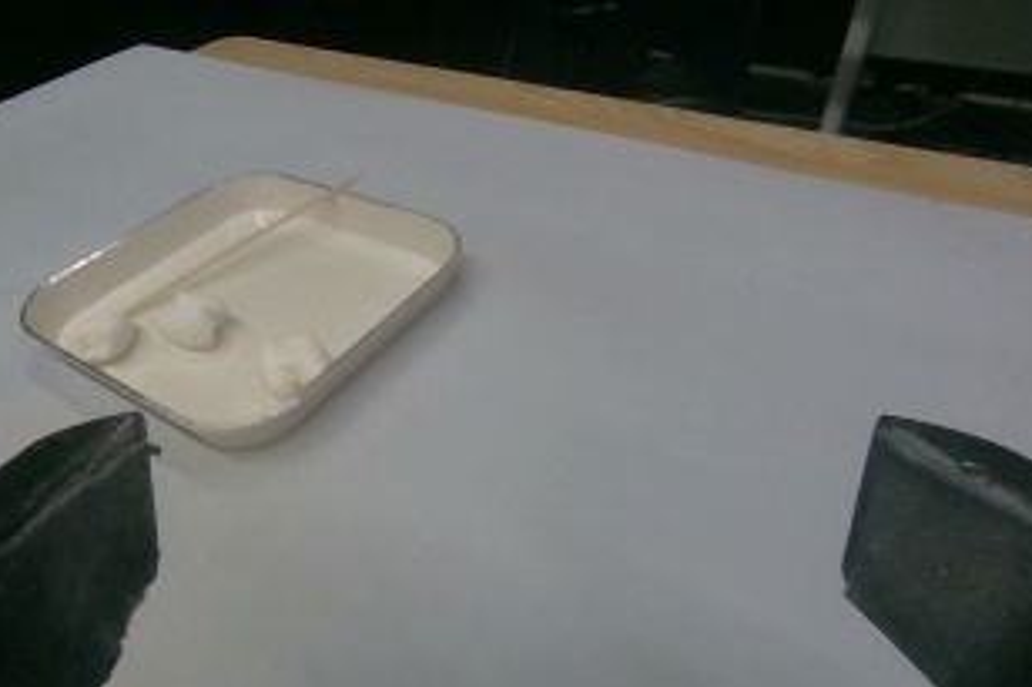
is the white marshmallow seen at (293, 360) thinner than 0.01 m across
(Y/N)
N.
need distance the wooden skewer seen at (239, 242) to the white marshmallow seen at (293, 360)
Looks like 0.115 m.
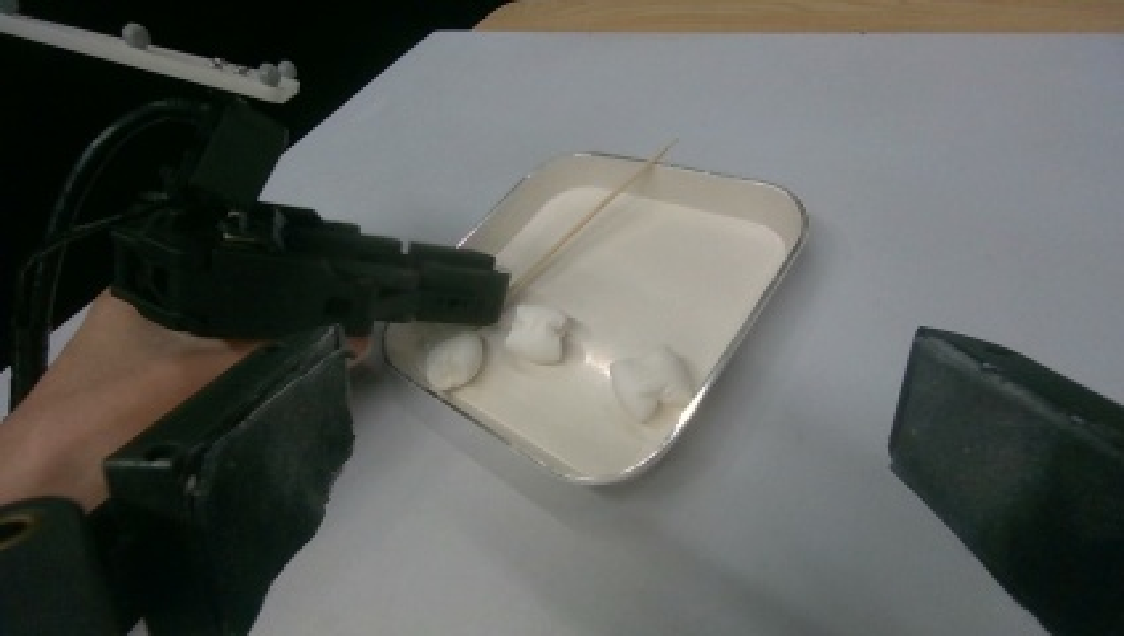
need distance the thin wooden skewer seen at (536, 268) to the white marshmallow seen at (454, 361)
Looks like 0.063 m.
